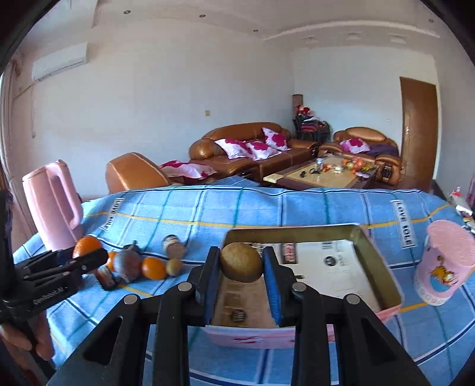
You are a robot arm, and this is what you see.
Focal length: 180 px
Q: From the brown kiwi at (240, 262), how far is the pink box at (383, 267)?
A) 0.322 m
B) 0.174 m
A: B
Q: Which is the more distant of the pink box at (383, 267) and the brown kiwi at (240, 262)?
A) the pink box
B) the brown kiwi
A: A
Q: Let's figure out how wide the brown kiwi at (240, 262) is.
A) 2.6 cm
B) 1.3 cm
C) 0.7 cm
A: A
